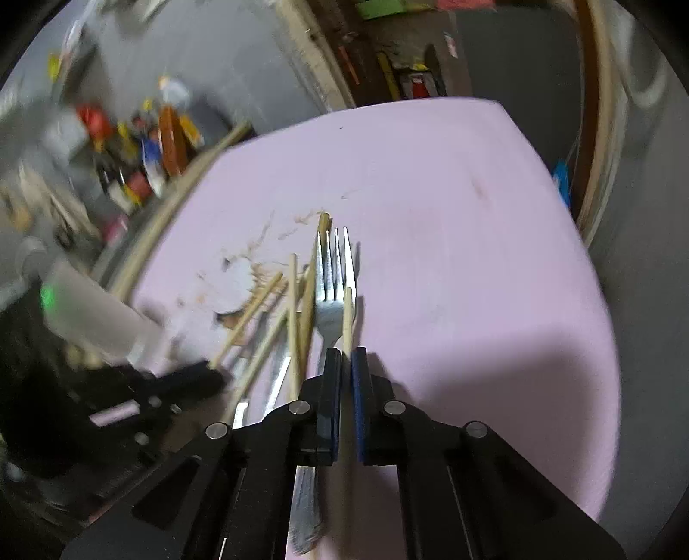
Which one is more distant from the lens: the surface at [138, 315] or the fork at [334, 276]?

The surface at [138, 315]

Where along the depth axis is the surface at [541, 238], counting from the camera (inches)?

Around 4.7 in

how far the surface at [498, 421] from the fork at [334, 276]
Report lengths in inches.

Around 4.7 in

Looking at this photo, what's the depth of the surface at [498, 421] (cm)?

Around 8.8 cm

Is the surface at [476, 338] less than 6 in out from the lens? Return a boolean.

True

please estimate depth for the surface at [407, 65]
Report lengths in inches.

Around 47.0 in

